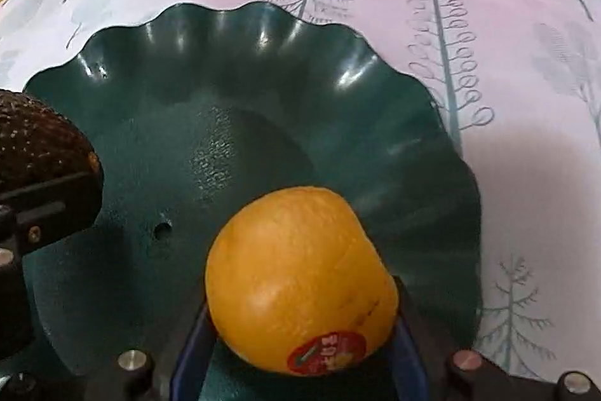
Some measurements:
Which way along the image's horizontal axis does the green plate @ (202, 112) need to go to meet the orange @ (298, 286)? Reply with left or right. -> right
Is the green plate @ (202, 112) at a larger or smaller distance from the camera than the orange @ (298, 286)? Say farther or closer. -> farther
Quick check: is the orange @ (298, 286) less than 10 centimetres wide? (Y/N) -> Y.
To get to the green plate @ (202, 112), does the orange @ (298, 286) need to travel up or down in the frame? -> up
